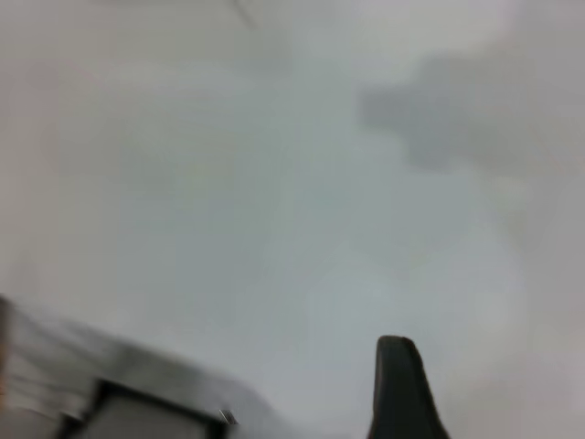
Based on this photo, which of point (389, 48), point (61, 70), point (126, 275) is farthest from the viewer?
point (126, 275)

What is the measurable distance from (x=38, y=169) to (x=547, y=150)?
305 mm

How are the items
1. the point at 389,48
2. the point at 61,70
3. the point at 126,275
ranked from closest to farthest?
the point at 389,48 → the point at 61,70 → the point at 126,275

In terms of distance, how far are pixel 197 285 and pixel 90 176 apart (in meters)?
0.099

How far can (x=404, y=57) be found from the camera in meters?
0.290

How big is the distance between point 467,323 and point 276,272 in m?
0.122

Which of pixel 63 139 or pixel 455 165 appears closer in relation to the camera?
pixel 455 165

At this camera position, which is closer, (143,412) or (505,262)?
(505,262)

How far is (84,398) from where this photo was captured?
43.1cm

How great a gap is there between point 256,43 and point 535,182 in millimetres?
168

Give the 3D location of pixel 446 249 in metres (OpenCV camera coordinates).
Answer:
(0.093, 0.015, 0.328)

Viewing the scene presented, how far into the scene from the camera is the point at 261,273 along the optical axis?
0.359 m

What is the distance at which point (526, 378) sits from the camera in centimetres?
35.3

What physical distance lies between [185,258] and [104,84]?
0.118 m

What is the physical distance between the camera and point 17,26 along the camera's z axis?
1.081ft

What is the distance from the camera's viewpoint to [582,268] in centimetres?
31.7

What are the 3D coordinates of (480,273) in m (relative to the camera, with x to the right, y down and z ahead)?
(0.114, 0.029, 0.330)

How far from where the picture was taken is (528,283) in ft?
1.071

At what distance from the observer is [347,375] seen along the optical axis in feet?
1.238

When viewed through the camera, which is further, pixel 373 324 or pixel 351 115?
pixel 373 324

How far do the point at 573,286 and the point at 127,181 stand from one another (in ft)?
0.900

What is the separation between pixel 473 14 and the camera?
0.275 m

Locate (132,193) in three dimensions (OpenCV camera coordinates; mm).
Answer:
(-98, -20, 356)
